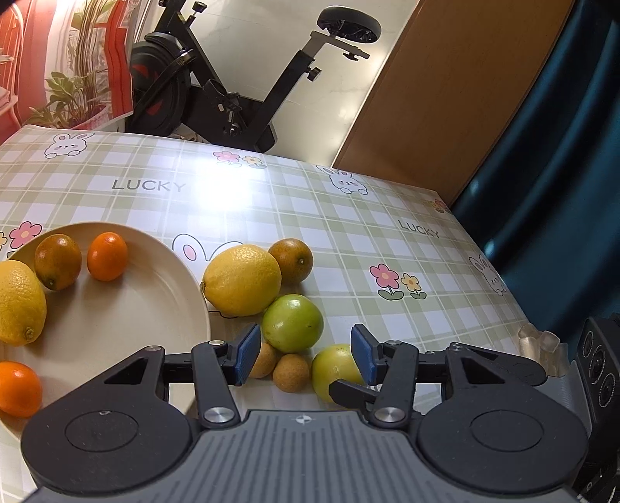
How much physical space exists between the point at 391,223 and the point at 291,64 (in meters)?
0.700

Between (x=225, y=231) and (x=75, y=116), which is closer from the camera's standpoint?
(x=225, y=231)

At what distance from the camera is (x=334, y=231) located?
1.185ft

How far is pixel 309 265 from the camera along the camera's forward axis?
0.853ft

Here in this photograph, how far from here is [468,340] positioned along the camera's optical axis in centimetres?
31.1

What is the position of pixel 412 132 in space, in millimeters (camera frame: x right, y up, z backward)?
(246, 294, -577)

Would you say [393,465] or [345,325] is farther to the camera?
[345,325]

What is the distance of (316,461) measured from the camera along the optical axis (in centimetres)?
4.3

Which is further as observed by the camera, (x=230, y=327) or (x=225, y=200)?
(x=225, y=200)

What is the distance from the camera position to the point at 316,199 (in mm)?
400

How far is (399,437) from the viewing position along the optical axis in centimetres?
4.9

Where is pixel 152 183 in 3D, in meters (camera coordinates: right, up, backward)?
(-0.180, 0.093, -0.301)

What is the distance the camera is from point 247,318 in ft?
0.770

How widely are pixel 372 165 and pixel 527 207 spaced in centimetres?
38.2

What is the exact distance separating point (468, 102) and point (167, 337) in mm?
684

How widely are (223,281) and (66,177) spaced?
0.264m

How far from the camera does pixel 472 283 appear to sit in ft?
1.322
